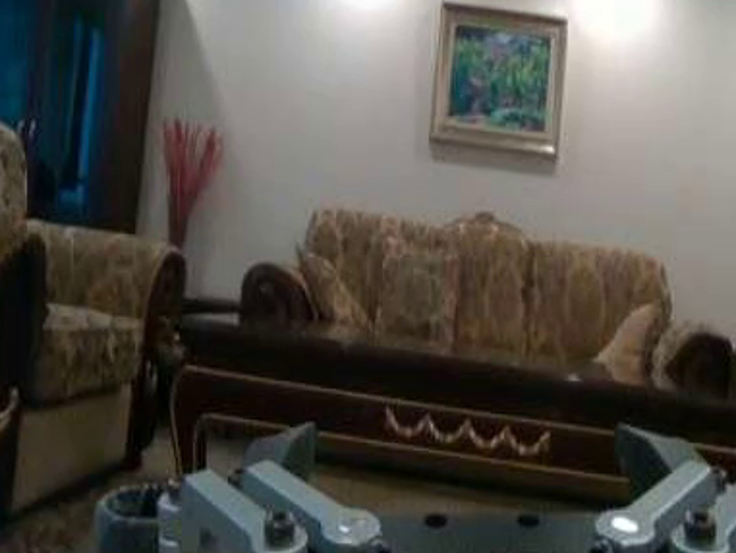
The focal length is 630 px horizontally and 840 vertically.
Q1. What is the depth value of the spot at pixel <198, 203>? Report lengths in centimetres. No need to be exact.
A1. Depth: 405 cm.

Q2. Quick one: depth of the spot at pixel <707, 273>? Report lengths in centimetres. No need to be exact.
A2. It's 358 cm away.

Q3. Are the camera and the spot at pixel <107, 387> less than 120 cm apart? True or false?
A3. false

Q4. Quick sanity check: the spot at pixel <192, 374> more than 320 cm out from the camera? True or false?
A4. false

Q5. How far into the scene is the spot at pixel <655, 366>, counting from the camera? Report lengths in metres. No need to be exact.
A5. It's roughly 2.73 m from the lens.

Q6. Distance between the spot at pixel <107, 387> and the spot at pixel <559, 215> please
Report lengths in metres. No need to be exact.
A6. Approximately 2.58 m.

